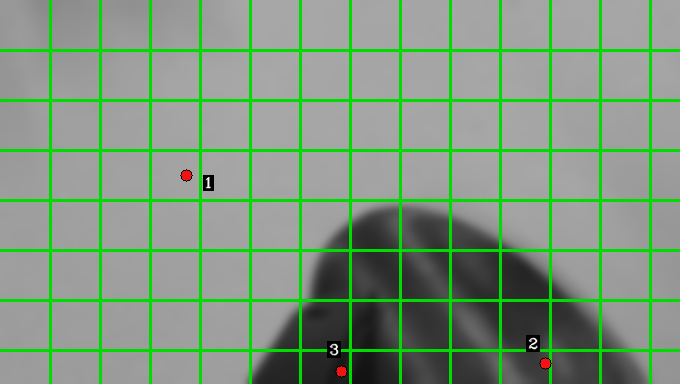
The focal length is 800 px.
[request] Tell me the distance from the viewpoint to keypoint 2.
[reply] 10 centimetres
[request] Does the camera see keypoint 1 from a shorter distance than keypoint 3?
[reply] no
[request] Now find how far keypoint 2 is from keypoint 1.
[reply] 11 centimetres
